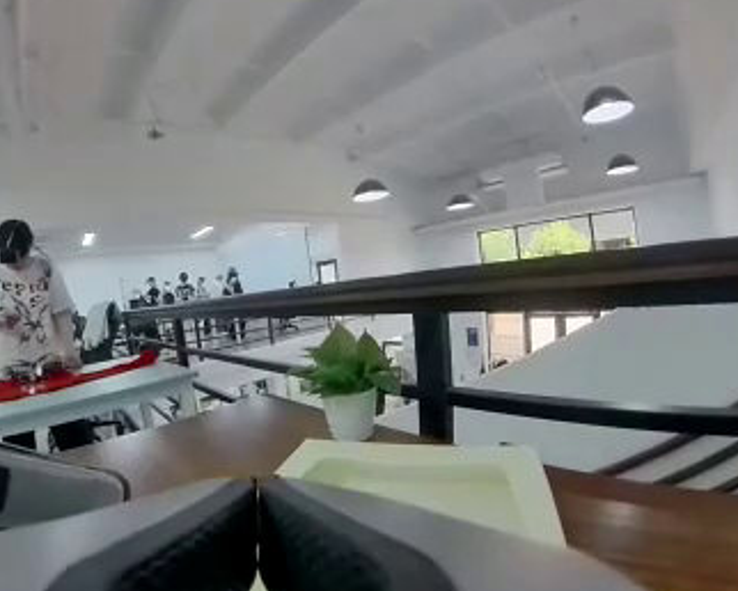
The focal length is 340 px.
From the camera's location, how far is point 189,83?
3.138 metres

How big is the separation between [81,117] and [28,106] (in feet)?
2.291

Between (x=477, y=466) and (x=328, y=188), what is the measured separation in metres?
5.286

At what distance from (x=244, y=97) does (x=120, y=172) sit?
1.793 m

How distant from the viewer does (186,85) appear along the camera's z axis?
3.154m

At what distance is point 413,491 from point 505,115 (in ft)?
18.295

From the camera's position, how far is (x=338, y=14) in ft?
9.293

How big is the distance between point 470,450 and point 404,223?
20.191 feet

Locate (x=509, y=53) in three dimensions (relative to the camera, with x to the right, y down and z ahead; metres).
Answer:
(1.729, -2.656, 3.590)

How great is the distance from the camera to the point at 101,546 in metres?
0.045

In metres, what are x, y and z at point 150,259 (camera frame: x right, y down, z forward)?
(-3.136, -0.562, 4.345)

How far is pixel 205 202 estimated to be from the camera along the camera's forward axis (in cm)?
409.8

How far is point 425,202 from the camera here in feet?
21.816

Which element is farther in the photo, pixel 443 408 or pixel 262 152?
pixel 262 152

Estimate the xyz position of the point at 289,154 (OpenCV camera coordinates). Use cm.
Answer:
(-109.3, -212.9, 492.8)

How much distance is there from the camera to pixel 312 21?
2902 mm

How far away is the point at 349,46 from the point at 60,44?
285.4 cm

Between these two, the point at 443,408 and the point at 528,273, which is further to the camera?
the point at 443,408

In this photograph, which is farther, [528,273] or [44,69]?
[44,69]

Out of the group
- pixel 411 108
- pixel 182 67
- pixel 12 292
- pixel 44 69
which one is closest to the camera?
pixel 12 292

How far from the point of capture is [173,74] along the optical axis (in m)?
2.926

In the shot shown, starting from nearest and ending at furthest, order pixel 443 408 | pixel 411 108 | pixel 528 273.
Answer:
1. pixel 528 273
2. pixel 443 408
3. pixel 411 108

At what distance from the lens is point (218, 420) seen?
72.2 centimetres
